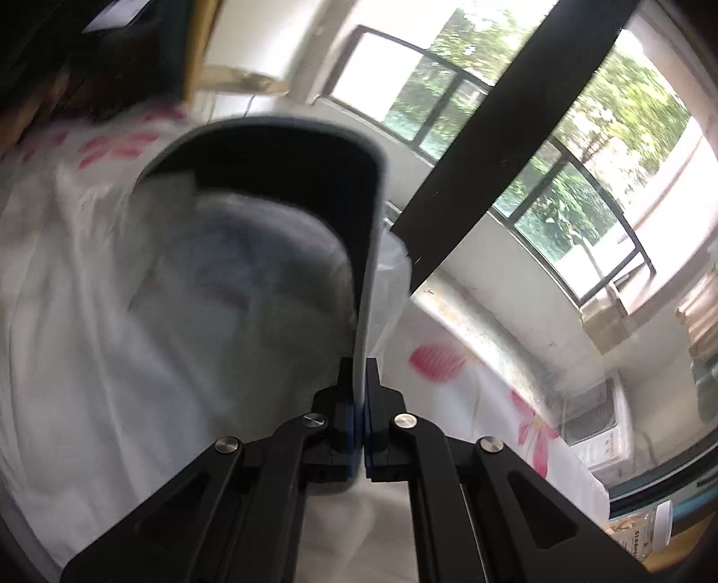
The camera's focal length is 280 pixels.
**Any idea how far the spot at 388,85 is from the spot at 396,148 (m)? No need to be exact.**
0.4 m

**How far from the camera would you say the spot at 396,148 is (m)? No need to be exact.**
1.5 m

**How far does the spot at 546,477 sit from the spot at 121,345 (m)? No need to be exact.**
0.4 m

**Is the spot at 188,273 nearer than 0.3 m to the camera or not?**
yep

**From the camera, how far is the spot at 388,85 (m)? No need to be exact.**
1.3 m

